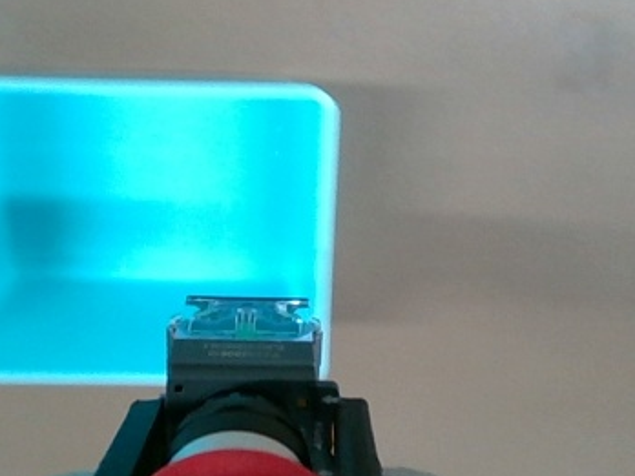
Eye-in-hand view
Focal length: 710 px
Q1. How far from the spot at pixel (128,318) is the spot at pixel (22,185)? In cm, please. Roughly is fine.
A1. The distance from the spot at pixel (22,185) to the spot at pixel (128,318) is 8 cm.

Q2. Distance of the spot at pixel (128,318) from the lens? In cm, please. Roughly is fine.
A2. The distance between the lens and the spot at pixel (128,318) is 31 cm.

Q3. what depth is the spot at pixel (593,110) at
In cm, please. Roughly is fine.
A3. The estimated depth of the spot at pixel (593,110) from the camera is 31 cm.

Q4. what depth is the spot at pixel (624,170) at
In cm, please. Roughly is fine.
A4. Measured from the camera, the spot at pixel (624,170) is 32 cm away.

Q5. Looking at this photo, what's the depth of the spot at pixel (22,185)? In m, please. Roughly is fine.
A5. The spot at pixel (22,185) appears at a camera distance of 0.31 m.

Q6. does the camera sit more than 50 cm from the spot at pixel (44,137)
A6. no

